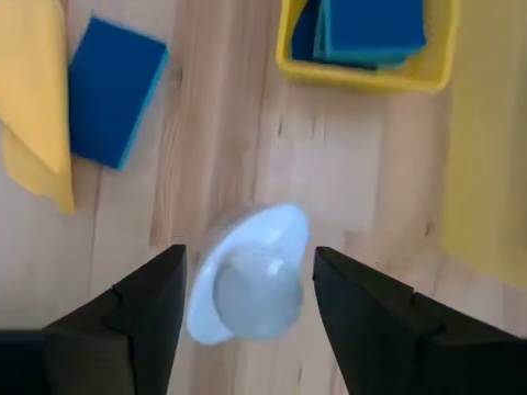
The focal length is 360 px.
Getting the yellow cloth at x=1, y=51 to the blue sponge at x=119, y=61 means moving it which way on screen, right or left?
right
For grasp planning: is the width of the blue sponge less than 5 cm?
no
